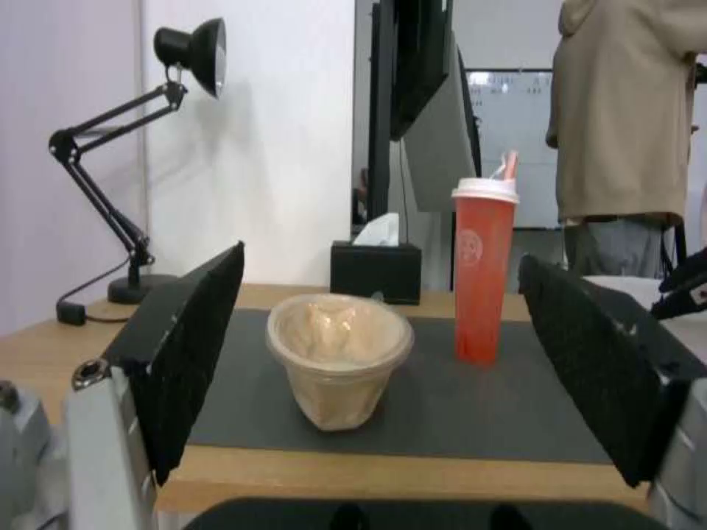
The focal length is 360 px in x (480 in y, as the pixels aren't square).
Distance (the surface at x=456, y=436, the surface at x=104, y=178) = 94.7 centimeters
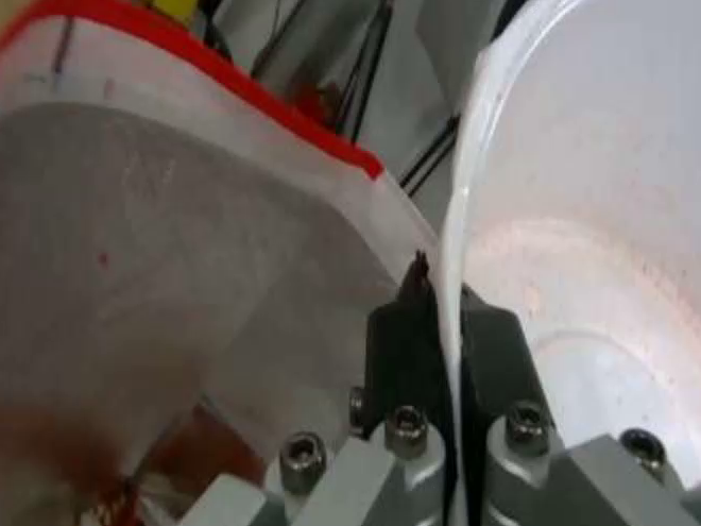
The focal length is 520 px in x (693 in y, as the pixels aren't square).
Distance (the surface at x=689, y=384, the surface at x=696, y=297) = 2.7 centimeters
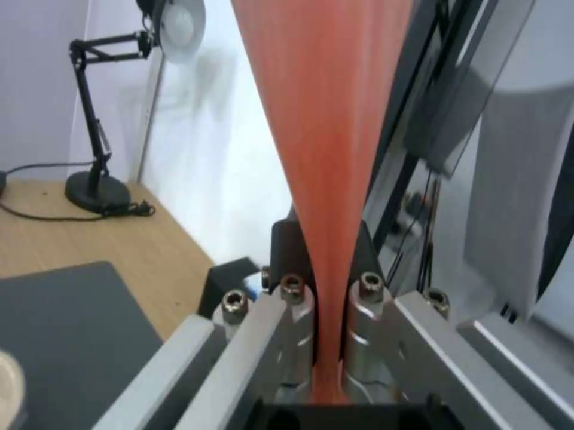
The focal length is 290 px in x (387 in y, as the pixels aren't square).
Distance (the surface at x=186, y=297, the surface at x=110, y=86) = 67.5 centimeters
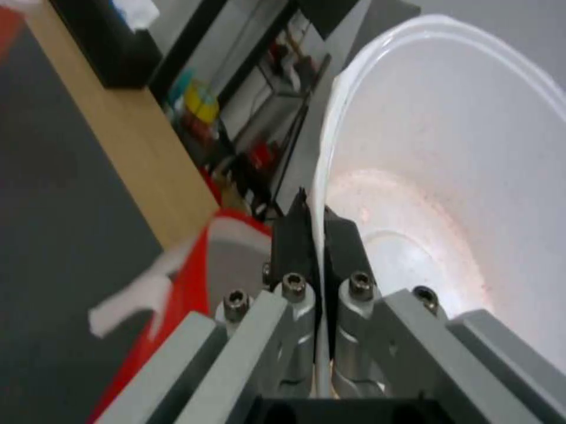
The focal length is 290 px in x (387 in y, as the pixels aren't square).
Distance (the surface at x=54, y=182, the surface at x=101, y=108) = 19.6 centimeters
